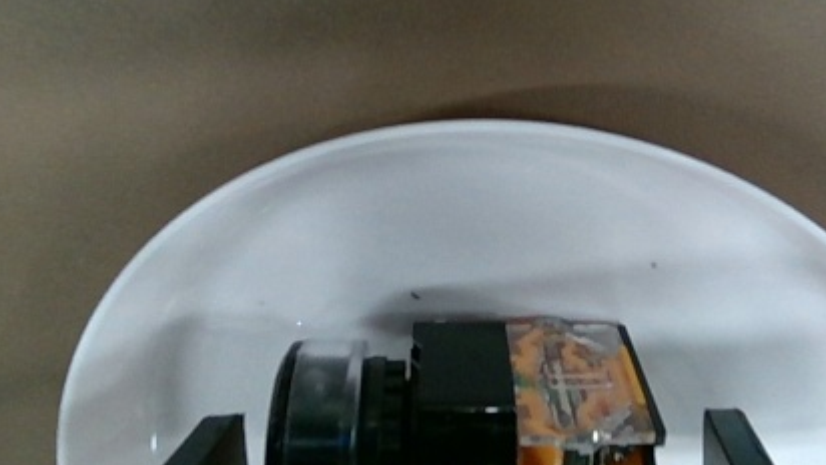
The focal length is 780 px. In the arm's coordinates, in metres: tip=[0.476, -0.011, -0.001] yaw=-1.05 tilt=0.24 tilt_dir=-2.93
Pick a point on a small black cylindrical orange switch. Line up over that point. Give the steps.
Small black cylindrical orange switch: pixel (474, 435)
Going straight down, the gripper lands at: (474, 425)
Offset right in the image ≈ 0.004 m
Offset up in the image ≈ 0.022 m
Image right, in the arm's axes = (cos(yaw), sin(yaw)) = (cos(-1.05), sin(-1.05)) = (0.498, -0.867)
Image up, in the arm's axes = (-sin(yaw), cos(yaw)) = (0.867, 0.498)
Move = offset right · image right + offset up · image up = 0.004 · (0.498, -0.867) + 0.022 · (0.867, 0.498) = (0.021, 0.007) m
New position = tip + move = (0.476, -0.011) + (0.021, 0.007) = (0.497, -0.004) m
Distance to move = √(0.021² + 0.007²) = 0.022 m
Already lined up (within 0.02 m)? 0.022 ≥ 0.02, so no
